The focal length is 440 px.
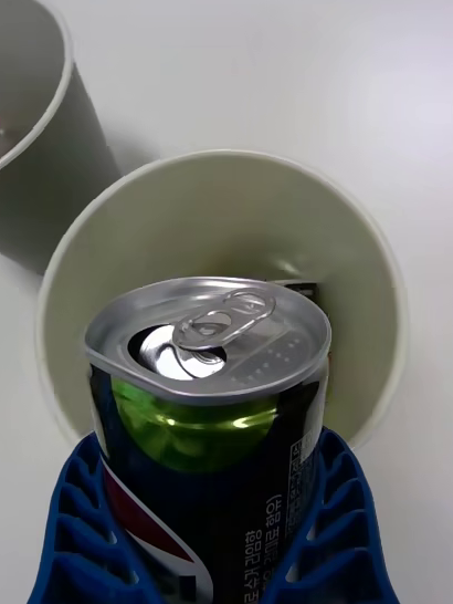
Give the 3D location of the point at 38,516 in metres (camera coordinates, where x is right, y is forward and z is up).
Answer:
(-0.187, 0.425, -0.212)

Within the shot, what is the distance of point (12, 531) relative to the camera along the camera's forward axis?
0.423 metres

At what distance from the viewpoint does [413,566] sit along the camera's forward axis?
1.244 ft

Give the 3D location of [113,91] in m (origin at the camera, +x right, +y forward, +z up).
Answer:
(-0.150, 0.561, 0.280)

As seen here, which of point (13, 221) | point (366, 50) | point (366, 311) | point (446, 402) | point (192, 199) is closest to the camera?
point (366, 311)

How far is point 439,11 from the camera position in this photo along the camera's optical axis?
0.545 meters

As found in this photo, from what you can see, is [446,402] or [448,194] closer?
[446,402]

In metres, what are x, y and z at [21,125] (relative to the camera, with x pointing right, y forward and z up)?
(-0.198, 0.404, 0.171)

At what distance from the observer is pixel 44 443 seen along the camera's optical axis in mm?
445

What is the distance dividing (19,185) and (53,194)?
0.038 meters

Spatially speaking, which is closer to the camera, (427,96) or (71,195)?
(71,195)

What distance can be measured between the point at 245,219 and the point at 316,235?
0.057 m

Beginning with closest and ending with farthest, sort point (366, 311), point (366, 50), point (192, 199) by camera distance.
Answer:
point (366, 311) < point (192, 199) < point (366, 50)

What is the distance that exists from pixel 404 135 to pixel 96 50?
0.427m

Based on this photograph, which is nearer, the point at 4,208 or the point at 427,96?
the point at 4,208

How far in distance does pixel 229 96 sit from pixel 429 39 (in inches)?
10.10

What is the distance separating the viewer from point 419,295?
17.46 inches

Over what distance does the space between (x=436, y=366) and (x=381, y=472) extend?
0.370 feet

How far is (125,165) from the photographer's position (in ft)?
1.735

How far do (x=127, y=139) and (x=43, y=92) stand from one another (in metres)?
0.151

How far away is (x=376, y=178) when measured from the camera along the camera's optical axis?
1.593 feet

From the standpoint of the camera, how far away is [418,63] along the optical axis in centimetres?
52.5

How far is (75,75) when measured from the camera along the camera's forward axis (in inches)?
12.66
